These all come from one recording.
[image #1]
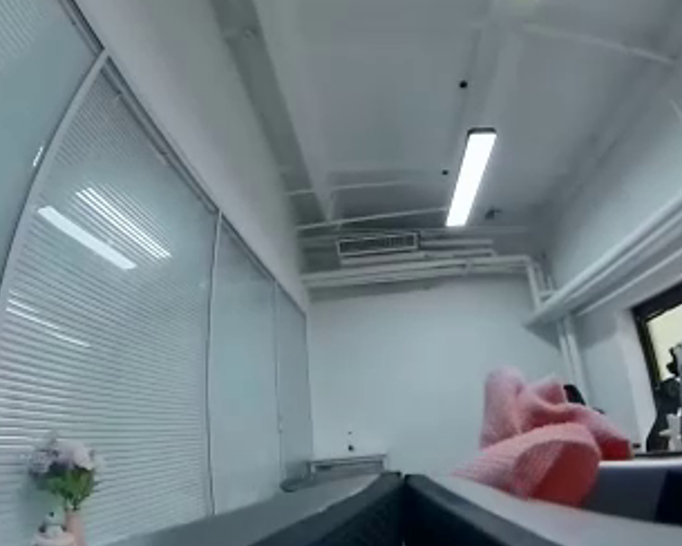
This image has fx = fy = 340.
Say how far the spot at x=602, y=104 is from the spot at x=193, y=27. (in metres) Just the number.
3.23
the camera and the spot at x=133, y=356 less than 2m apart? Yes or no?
Yes.
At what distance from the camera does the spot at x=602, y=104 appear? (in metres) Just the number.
2.32
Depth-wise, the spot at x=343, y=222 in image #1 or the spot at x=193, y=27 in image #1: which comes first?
spot at x=193, y=27 in image #1
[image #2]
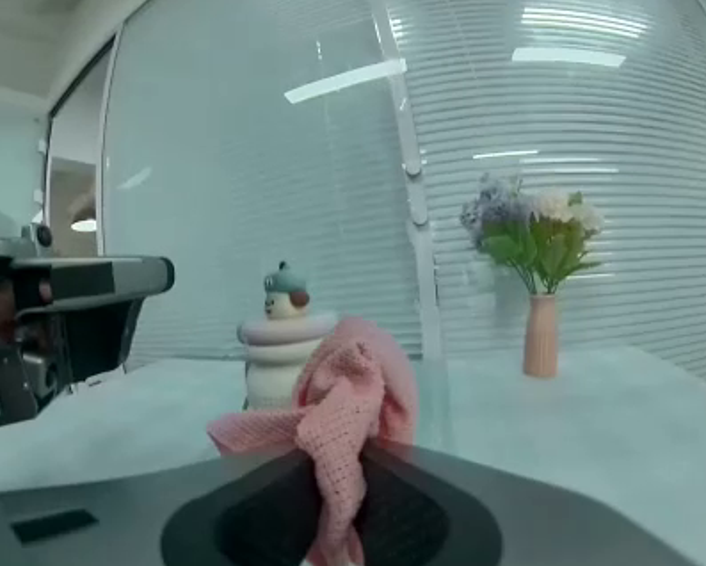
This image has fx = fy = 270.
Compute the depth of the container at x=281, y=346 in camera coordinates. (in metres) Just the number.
0.15
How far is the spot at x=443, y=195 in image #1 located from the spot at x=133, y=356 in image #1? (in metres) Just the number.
3.43
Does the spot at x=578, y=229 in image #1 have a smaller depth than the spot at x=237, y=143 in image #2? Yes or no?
No.
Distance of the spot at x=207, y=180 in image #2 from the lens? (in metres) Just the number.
0.66
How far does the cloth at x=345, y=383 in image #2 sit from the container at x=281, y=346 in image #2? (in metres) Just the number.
0.06
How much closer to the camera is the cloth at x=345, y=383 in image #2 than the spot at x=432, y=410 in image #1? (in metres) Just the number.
3.35
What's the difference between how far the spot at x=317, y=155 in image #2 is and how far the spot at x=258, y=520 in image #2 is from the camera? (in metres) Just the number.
0.52
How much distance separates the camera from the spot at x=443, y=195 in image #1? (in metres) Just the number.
3.73
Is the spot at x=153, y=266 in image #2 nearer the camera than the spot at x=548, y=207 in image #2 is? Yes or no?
Yes.
